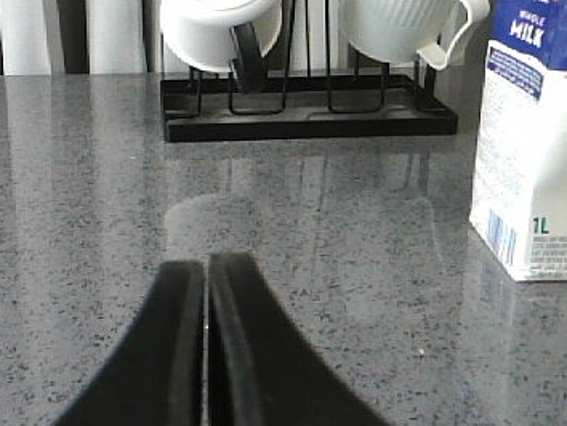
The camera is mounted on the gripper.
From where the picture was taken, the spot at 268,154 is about 558 mm away.
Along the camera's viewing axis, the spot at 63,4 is 737 mm out.
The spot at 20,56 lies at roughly 738 mm from the camera.
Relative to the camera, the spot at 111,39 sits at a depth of 735 mm.
